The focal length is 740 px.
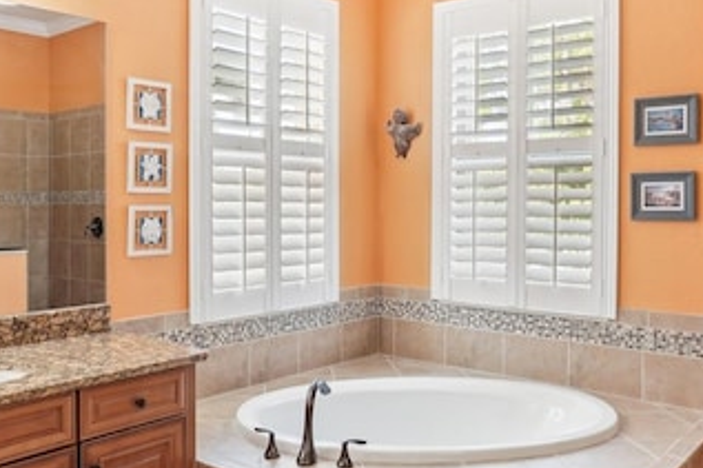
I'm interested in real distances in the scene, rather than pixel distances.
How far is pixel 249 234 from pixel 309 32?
41.7 inches

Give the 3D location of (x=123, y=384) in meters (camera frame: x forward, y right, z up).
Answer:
(2.22, -0.70, -0.46)

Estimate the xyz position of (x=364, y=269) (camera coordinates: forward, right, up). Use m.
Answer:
(4.01, 0.07, -0.19)

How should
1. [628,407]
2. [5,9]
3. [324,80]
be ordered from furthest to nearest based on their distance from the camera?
[324,80], [628,407], [5,9]

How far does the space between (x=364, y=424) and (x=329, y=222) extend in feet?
3.35

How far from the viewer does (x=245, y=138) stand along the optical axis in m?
3.28

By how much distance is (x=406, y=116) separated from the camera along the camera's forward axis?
384 cm

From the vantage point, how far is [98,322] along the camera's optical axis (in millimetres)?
2746

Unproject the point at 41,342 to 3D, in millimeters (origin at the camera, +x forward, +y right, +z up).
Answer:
(2551, -1089, -380)

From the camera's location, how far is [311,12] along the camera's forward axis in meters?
3.61

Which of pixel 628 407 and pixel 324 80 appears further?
pixel 324 80

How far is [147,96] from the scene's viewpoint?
2.89 metres

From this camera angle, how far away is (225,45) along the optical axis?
3.19 meters

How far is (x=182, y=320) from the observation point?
307 cm

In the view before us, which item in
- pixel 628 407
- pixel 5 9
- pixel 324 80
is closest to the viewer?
pixel 5 9

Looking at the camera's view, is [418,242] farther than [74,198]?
Yes

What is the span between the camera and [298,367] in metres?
3.60

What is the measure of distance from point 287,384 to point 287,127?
121 centimetres

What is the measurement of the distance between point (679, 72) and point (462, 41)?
3.41 feet

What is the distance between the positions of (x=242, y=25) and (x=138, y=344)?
1519 mm

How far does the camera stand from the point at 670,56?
307 centimetres

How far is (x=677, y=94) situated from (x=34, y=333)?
2657 millimetres

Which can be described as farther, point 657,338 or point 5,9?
point 657,338
